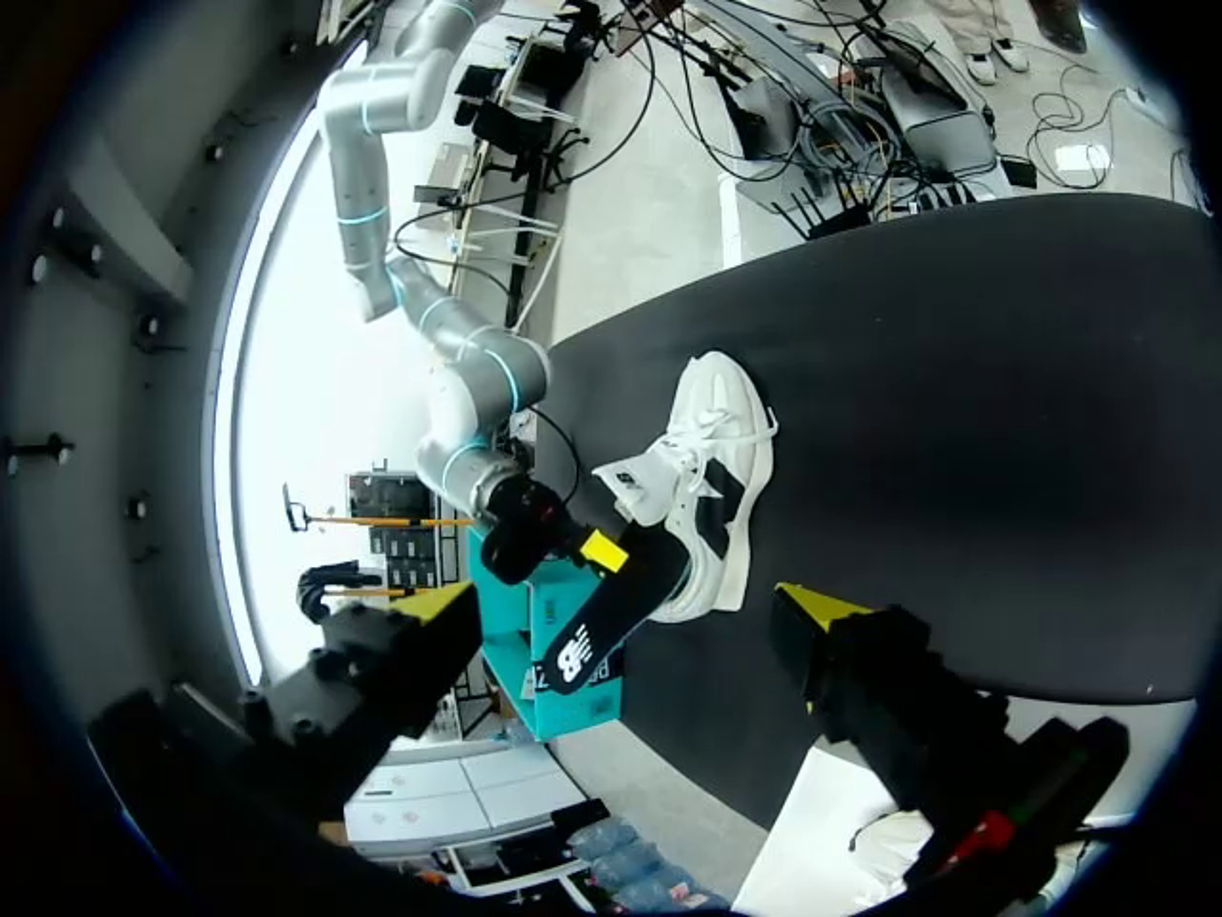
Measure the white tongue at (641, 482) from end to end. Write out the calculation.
Actual span ≈ 6.3 cm
Opposite edges: (627, 460), (665, 517)
Apparent span = √((665 − 627)² + (517 − 460)²) = 69 px
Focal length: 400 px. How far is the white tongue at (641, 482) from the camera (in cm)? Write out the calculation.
Distance = focal length × actual span ÷ apparent span = 400 × 6.3 ÷ 69 = 36.5 cm
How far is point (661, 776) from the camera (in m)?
1.606
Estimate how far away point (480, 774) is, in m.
2.335
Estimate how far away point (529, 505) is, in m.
0.412
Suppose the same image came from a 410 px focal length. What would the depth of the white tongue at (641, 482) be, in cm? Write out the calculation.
Distance = focal length × actual span ÷ apparent span = 410 × 6.3 ÷ 69 = 37.4 cm
